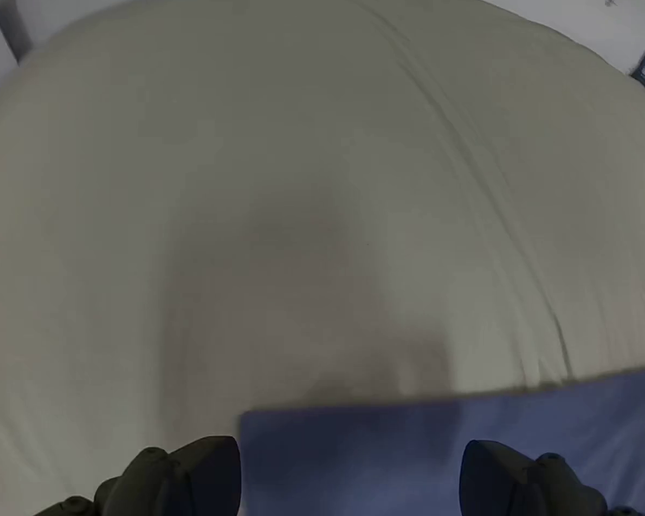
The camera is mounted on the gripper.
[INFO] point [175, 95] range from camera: 21.0 cm.
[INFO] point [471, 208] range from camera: 16.4 cm.
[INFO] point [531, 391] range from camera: 11.6 cm.
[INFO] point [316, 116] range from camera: 19.5 cm.
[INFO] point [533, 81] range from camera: 26.5 cm.
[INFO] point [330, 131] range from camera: 18.7 cm.
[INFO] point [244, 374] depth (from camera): 12.0 cm.
